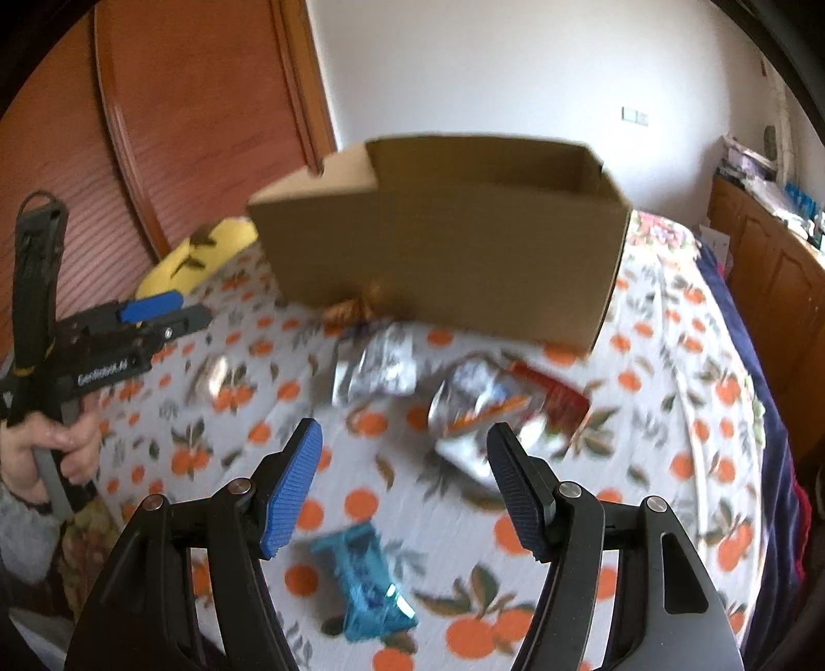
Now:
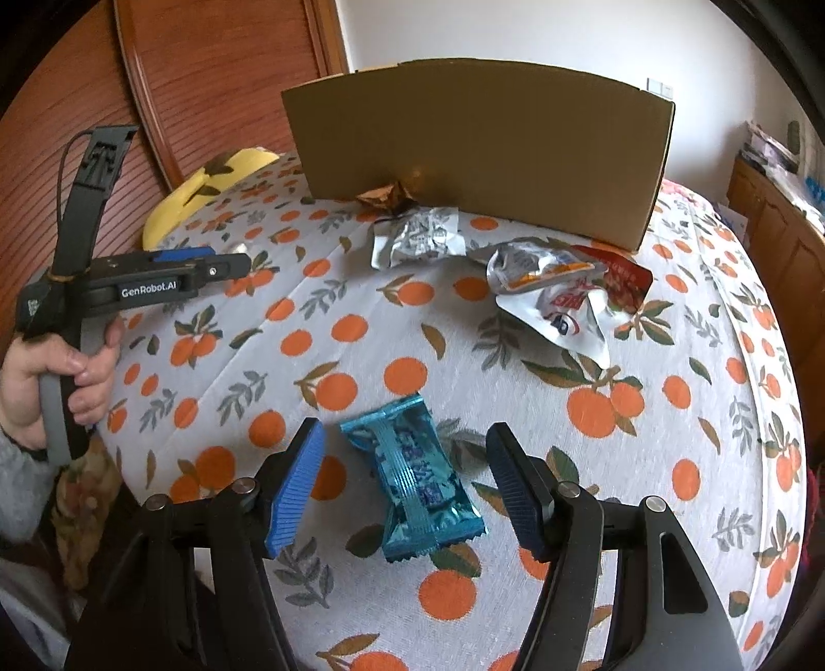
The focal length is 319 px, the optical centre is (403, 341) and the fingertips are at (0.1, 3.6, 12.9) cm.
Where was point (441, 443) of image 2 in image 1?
[387, 560]
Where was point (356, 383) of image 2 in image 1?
[322, 508]
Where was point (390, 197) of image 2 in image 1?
[352, 314]
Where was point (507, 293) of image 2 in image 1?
[445, 438]
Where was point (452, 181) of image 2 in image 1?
[410, 294]
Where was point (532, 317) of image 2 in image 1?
[467, 457]
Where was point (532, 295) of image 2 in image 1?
[469, 436]
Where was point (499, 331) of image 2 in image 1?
[440, 463]
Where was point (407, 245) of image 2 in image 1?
[363, 381]
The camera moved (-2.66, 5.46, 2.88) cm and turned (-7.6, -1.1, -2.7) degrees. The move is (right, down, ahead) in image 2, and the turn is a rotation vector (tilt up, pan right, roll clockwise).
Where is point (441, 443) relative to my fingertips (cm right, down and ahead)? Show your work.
Same point in image 1: (387, 560)
Lens distortion: too large to triangulate
Estimated depth ≈ 12.8 cm
Right of the camera = (x - centre x) × depth / focal length = (441 - 403) × 12.8 / 319 = 1.5 cm
Down from the camera = (y - centre y) × depth / focal length = (443 - 341) × 12.8 / 319 = 4.1 cm
Offset = (right, down, depth) - fingertips = (1.5, 4.1, 12.8) - (0.1, 3.6, 12.9) = (1.4, 0.5, -0.1) cm
Between the fingers? yes
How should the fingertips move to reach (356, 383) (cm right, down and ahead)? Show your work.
Same point in image 1: (322, 508)
Lens distortion: too large to triangulate
Estimated depth ≈ 15.2 cm
Right of the camera = (x - centre x) × depth / focal length = (356 - 403) × 15.2 / 319 = -2.2 cm
Down from the camera = (y - centre y) × depth / focal length = (383 - 341) × 15.2 / 319 = 2.0 cm
Offset = (right, down, depth) - fingertips = (-2.2, 2.0, 15.2) - (0.1, 3.6, 12.9) = (-2.3, -1.6, 2.3) cm
Between the fingers? no
